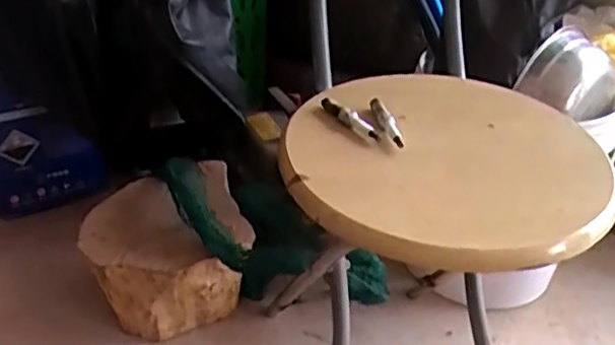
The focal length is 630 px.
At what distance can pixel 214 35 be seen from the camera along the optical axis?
3.325 feet

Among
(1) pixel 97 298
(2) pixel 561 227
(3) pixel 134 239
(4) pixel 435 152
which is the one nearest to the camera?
(2) pixel 561 227

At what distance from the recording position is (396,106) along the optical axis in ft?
2.007

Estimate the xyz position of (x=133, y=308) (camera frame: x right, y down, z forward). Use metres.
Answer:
(-0.231, 0.182, 0.841)

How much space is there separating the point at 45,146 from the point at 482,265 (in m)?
0.812

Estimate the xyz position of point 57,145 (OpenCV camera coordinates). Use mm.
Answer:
(-416, -45, 1051)

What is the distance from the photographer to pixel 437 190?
20.21 inches

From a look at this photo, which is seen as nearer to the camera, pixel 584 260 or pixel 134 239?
pixel 134 239

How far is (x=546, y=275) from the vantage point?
104.4cm

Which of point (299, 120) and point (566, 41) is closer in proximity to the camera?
point (299, 120)

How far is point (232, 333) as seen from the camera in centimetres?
92.4

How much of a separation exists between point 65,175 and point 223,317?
37.2 centimetres

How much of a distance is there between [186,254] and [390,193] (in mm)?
378

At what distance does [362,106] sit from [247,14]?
60.7cm

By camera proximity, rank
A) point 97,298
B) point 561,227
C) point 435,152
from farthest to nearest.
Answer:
point 97,298
point 435,152
point 561,227

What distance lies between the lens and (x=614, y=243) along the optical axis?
1.098 metres

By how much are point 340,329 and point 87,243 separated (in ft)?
1.196

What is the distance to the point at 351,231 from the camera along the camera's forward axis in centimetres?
46.6

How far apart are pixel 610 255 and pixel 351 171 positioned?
2.471ft

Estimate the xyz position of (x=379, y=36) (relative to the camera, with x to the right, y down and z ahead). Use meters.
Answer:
(0.134, -0.256, 1.184)

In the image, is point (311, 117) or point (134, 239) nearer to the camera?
point (311, 117)

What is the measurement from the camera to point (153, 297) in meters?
0.829

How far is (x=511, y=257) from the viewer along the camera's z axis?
1.461 feet
